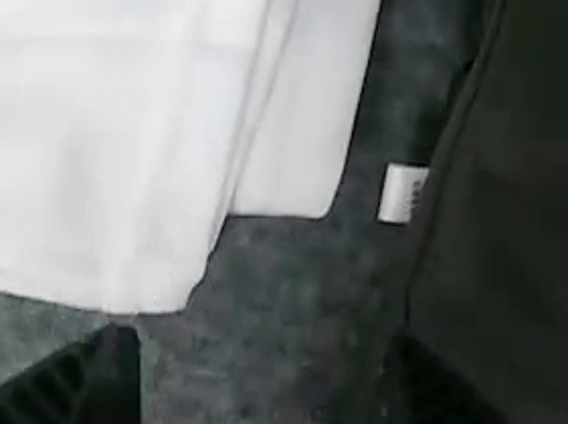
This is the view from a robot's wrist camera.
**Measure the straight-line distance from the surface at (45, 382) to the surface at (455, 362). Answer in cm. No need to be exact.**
Approximately 10 cm.

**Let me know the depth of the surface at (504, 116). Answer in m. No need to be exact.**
I'd estimate 0.17 m.

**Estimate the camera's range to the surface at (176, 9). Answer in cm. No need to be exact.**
It's about 19 cm away.

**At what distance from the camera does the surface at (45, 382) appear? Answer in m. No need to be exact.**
Close to 0.11 m.

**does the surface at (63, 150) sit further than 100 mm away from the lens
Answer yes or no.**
yes

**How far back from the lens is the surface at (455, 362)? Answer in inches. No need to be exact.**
Somewhere near 8 in.

